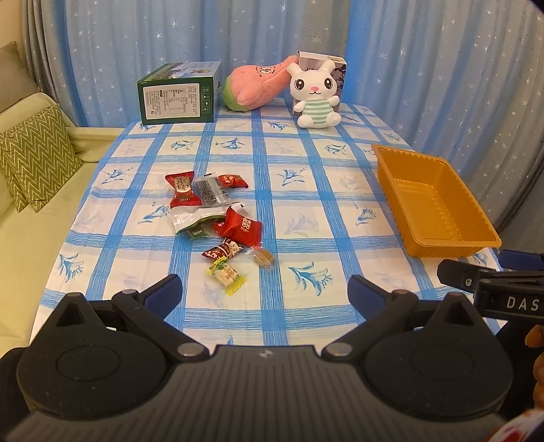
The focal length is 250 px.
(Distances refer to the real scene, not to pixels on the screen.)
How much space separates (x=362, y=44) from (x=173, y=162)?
780 mm

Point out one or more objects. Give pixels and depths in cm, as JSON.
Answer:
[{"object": "snacks", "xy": [217, 217], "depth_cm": 36.1}]

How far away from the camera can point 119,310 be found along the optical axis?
0.247ft

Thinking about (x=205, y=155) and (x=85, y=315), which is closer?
(x=85, y=315)

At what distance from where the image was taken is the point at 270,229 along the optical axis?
389mm

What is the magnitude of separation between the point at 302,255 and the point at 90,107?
1349 millimetres

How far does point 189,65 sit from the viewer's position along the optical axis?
0.682 m

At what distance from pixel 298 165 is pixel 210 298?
327 millimetres

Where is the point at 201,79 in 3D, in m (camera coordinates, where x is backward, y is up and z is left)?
(-0.553, 0.337, 0.159)

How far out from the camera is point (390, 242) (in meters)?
0.384

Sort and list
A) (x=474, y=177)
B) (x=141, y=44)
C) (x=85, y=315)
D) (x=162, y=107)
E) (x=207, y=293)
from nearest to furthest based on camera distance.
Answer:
(x=85, y=315)
(x=207, y=293)
(x=162, y=107)
(x=141, y=44)
(x=474, y=177)

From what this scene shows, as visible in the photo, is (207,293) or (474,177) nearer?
(207,293)

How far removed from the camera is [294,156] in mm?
536

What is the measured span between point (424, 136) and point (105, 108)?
149.4cm

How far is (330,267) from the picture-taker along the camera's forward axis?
13.56 inches

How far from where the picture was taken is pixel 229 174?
0.478 metres

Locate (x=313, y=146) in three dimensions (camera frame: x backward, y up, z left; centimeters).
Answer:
(-57.5, 16.1, -11.2)

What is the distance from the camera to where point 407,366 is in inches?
1.89
